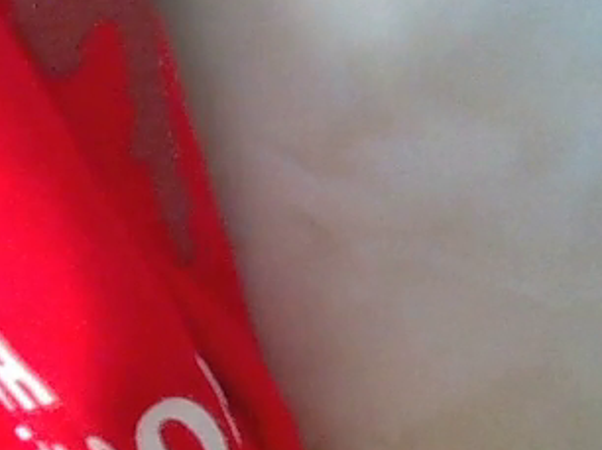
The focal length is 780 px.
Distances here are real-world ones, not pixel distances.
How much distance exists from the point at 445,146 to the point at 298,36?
16 millimetres

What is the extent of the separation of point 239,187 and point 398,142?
0.053 feet

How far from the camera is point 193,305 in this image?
0.234 ft

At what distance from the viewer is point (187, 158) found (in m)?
0.071

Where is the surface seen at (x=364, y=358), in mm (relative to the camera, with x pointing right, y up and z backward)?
(6, -13, -76)

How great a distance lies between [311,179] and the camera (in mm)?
74

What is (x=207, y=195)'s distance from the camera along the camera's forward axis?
0.072 metres

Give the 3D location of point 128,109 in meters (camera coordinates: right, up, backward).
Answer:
(-0.016, 0.010, -0.070)

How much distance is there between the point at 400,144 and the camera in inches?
2.70

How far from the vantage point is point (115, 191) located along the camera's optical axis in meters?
0.070

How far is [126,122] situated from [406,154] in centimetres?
2.5

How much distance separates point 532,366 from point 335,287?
19 mm

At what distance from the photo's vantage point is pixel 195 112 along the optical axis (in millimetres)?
75

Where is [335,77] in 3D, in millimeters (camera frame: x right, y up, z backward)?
(3, 13, -70)

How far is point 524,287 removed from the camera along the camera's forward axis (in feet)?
0.219

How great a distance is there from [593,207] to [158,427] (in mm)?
41

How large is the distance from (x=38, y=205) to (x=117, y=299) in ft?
0.036

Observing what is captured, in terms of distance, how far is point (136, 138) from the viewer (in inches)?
2.79
